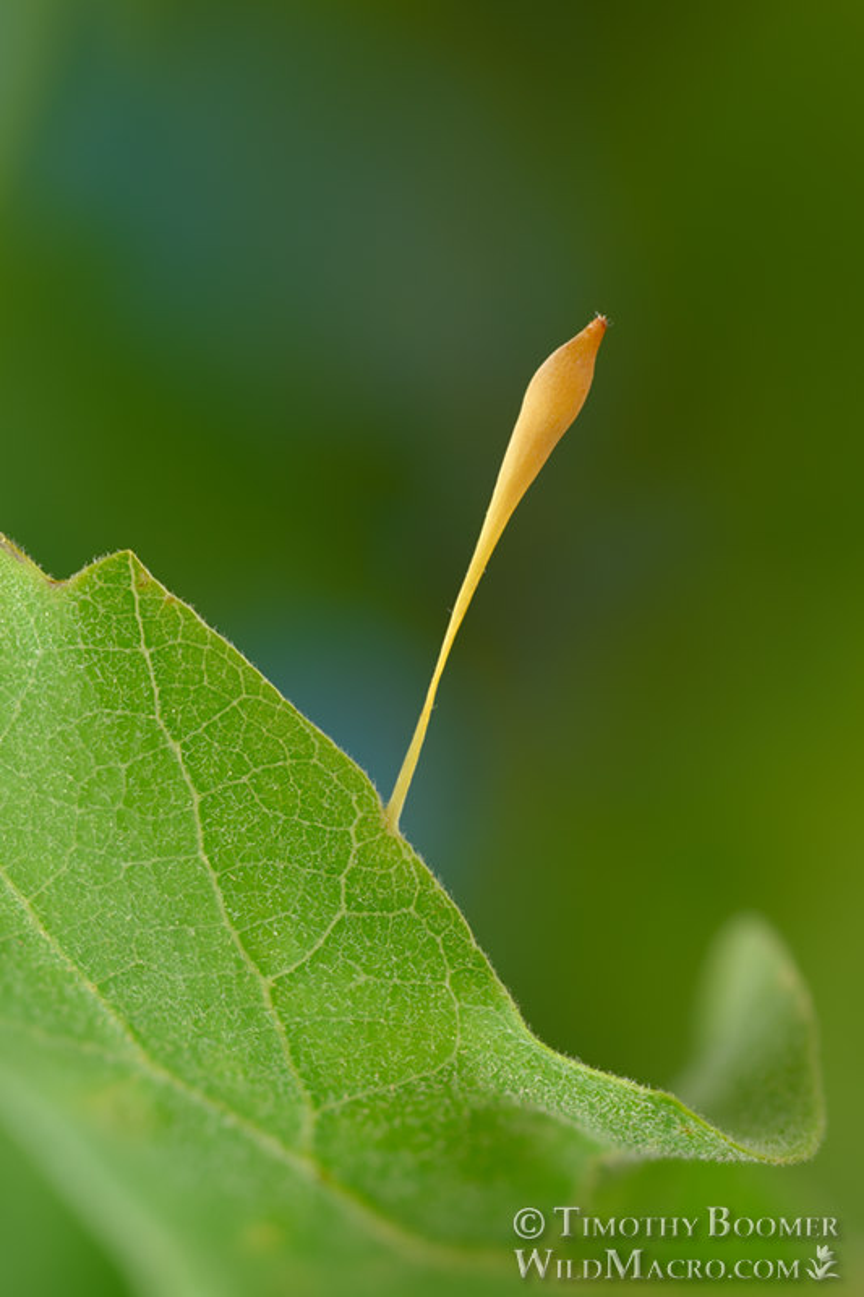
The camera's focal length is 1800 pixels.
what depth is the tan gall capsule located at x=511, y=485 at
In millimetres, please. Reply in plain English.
The estimated depth of the tan gall capsule located at x=511, y=485 from the camera is 39mm.
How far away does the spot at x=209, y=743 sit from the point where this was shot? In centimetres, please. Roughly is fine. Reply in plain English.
The distance from the camera to the spot at x=209, y=743 is 4cm.
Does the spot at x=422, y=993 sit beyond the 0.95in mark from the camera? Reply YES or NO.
YES.
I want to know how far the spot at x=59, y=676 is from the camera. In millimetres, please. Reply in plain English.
Seen from the camera, the spot at x=59, y=676 lies at a depth of 36mm.
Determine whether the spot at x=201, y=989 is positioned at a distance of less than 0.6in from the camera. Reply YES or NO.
NO.
